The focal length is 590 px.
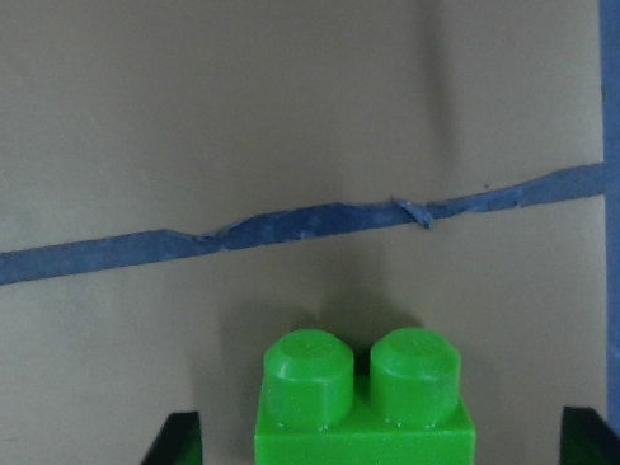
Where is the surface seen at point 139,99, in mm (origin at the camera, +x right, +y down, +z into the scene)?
(-48, -38, 168)

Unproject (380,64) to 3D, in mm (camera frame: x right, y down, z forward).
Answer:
(20, -48, 164)

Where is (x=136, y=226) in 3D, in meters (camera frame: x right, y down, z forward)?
(-0.052, -0.002, 0.181)

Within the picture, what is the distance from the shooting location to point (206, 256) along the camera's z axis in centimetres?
18.4

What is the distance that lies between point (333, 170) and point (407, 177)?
0.022 m

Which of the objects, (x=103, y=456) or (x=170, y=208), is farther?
(x=103, y=456)

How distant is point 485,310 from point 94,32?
144 mm

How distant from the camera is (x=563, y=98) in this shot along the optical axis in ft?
0.549

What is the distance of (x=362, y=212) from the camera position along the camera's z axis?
17.9 centimetres

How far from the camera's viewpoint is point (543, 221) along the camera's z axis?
0.180 m

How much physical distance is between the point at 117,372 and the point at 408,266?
3.98 inches

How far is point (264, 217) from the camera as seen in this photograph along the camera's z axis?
0.588ft

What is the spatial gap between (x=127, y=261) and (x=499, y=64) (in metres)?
0.125

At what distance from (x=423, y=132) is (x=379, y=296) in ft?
0.177

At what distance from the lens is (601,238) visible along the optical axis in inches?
7.15

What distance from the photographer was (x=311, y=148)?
0.173 m

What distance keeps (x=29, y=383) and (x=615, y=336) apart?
0.636ft

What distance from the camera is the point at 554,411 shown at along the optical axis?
0.664ft

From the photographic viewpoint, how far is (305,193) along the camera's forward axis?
0.177 m

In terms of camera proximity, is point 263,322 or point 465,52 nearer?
point 465,52

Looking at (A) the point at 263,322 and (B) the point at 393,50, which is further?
(A) the point at 263,322
